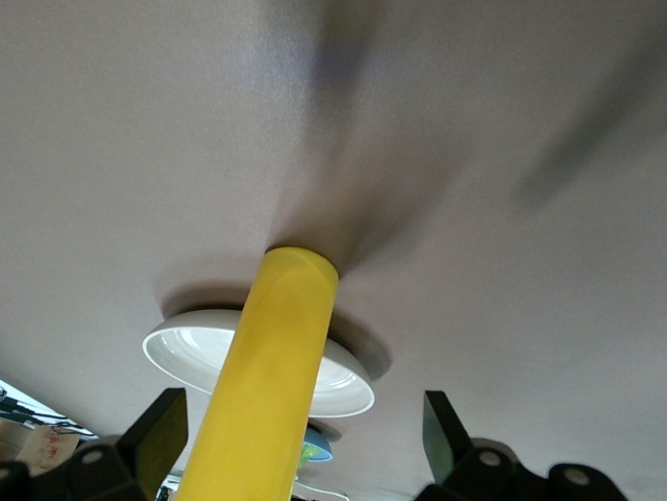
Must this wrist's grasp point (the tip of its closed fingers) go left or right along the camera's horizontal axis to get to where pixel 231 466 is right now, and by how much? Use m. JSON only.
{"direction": "left", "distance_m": 0.031}

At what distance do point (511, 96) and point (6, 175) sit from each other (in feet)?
0.829

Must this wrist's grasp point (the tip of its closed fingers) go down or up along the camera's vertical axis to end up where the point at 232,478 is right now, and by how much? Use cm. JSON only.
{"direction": "down", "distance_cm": 2.9}

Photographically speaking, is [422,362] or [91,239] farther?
[422,362]

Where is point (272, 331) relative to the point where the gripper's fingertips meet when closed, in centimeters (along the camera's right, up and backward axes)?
(-2.0, 2.1, -3.2)

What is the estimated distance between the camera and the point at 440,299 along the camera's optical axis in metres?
0.239

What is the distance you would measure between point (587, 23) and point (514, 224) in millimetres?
86

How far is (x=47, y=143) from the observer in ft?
0.628

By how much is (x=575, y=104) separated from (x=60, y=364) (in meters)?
0.642

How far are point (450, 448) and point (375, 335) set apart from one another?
0.179m

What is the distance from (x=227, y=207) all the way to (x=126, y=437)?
119mm

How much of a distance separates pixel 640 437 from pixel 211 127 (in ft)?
1.477

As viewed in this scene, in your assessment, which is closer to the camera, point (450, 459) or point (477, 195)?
point (450, 459)

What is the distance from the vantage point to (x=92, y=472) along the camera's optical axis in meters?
0.100

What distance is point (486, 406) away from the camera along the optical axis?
1.235ft

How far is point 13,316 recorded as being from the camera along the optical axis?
41.1cm

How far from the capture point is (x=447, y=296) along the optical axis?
9.29 inches

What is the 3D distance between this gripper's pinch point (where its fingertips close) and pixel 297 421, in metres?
0.026

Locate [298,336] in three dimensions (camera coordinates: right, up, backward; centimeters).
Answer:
(-1.8, -4.1, -19.8)

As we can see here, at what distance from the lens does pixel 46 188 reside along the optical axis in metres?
0.220

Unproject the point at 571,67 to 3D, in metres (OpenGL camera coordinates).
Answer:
(0.072, 0.056, -0.121)

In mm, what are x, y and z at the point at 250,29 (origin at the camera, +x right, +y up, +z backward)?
(-28, 72, -130)

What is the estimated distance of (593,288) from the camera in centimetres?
20.6

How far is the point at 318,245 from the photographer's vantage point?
0.719 feet

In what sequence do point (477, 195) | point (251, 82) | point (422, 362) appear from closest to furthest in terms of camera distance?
point (251, 82)
point (477, 195)
point (422, 362)

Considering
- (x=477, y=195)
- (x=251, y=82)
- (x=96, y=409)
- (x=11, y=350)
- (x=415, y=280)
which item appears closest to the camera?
(x=251, y=82)

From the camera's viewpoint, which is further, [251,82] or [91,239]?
[91,239]
